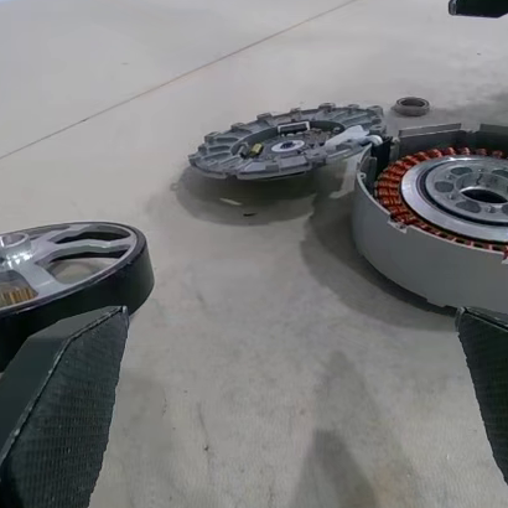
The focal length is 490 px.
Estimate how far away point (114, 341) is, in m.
0.10
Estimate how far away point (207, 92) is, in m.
0.32
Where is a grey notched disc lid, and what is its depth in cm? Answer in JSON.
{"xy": [278, 145], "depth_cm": 22.7}
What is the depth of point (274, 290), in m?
0.17
